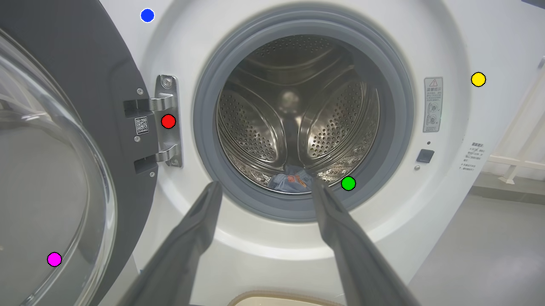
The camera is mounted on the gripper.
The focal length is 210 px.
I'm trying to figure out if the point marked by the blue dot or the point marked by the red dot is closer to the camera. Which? the point marked by the blue dot
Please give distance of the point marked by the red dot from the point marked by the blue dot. 12.9 cm
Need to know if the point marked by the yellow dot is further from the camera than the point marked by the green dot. no
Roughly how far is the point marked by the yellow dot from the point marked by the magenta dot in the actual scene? 52.1 cm
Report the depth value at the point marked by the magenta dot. 18.4 cm
